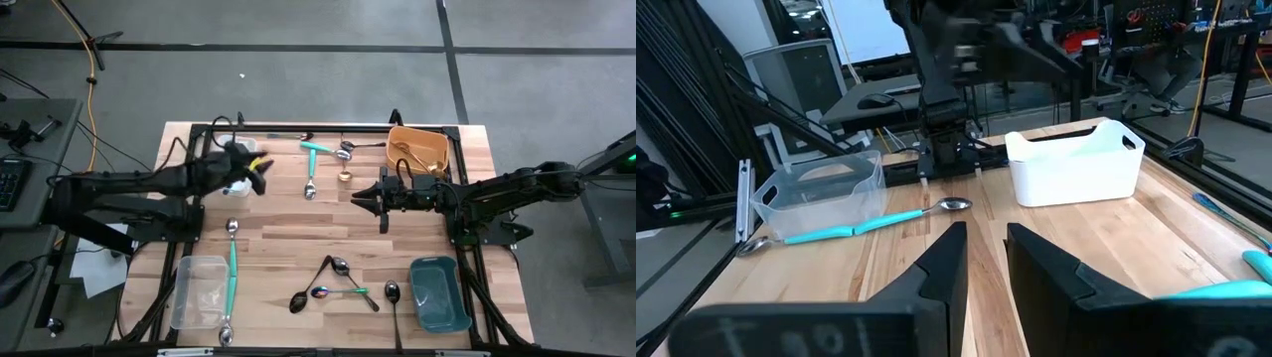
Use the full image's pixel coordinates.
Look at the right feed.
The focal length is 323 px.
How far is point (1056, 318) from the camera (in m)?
0.07
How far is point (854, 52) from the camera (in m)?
2.89
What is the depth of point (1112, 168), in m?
0.46
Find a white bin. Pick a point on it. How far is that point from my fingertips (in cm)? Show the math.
Where the fingertips would meet: at (991, 232), depth ≈ 10.9 cm
White bin: at (1072, 162), depth ≈ 45.7 cm
Ahead = object depth − fingertip depth = 45.7 − 10.9 = 34.8 cm
Right of the fingertips ≈ 14.9 cm
Down from the fingertips ≈ -4.0 cm
Straight-line distance = √(ahead² + right² + down²) = √(34.8² + 14.9² + (-4.0)²) = 38.1 cm
